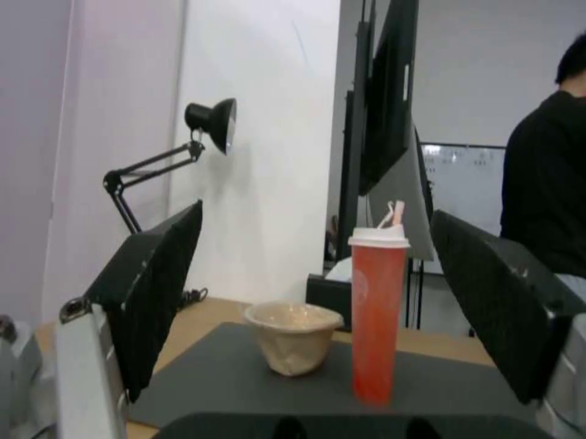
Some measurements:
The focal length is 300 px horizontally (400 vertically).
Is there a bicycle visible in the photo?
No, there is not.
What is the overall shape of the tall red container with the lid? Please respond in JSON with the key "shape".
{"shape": "cylindrical"}
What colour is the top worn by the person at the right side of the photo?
The person's top is black.
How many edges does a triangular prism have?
A triangular prism has nine edges.
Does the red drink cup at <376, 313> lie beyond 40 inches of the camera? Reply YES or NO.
NO
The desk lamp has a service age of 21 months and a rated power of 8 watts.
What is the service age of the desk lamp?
The service age of the desk lamp is 21 months.
